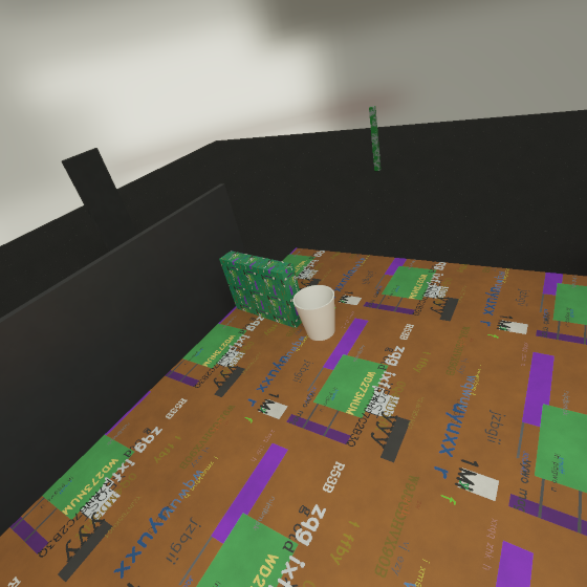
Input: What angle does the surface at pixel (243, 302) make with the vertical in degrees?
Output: 0 deg
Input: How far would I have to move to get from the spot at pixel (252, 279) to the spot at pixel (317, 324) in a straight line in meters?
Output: 0.199 metres
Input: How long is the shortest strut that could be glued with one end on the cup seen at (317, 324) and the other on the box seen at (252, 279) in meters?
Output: 0.016 metres
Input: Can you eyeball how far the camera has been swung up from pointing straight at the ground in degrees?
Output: 57 deg
